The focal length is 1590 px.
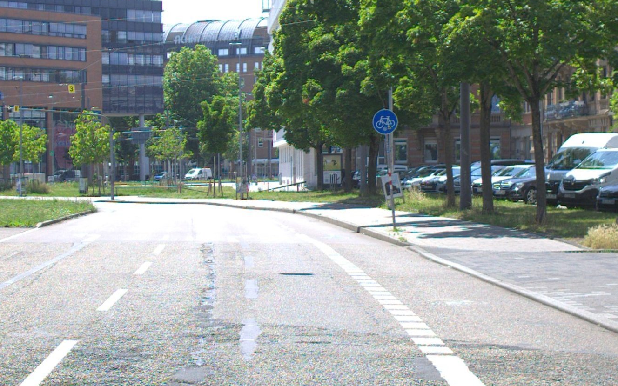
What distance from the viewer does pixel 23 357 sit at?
12678mm

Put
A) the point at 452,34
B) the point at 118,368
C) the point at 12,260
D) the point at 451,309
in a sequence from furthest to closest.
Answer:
1. the point at 452,34
2. the point at 12,260
3. the point at 451,309
4. the point at 118,368

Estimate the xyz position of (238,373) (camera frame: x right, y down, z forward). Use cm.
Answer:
(-53, 133, 1179)

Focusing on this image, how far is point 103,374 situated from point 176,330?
112 inches

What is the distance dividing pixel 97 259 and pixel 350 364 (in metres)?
13.2

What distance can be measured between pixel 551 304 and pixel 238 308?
150 inches

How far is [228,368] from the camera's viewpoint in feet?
40.1

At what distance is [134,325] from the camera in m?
15.2

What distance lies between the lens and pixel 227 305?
17288 millimetres

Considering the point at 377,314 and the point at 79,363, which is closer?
the point at 79,363

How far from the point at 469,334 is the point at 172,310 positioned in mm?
3426

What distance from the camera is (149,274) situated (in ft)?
72.1

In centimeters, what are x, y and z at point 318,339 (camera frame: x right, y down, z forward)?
(8, 130, 1415)

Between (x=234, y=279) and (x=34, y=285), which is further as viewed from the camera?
(x=234, y=279)

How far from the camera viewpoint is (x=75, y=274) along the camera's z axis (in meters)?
21.7

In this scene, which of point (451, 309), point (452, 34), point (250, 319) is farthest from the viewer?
point (452, 34)

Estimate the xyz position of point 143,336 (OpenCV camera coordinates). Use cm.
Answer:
(-149, 127, 1427)

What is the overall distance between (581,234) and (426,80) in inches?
907

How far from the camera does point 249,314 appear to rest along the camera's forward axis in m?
16.4

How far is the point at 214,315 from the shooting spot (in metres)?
16.2

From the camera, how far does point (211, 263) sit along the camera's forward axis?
24394 mm

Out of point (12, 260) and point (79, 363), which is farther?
point (12, 260)

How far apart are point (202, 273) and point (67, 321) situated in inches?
269
